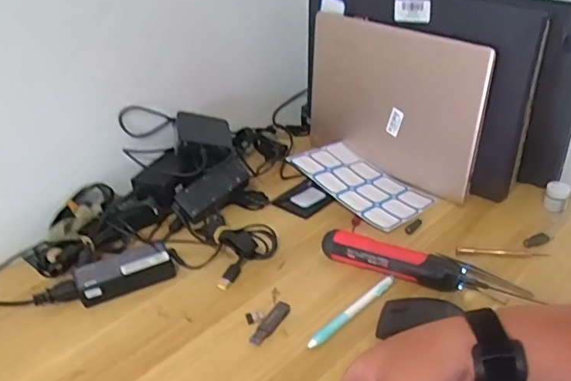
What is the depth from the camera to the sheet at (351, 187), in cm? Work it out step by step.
Edge pixels: (303, 152), (413, 218)
Actual size across the view ≈ 18.3 cm
Size in pixels = √((413 - 303)² + (218 - 152)²) = 128 px
Focal length ≈ 530 px
Distance from the camera = focal length · actual size / size in pixels = 530 · 18.3 / 128 = 75.8 cm
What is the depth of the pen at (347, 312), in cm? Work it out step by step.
Edge pixels: (307, 348), (393, 277)
Actual size across the view ≈ 12.0 cm
Size in pixels = √((393 - 307)² + (348 - 277)²) = 112 px
Distance from the camera = focal length · actual size / size in pixels = 530 · 12.0 / 112 = 56.8 cm
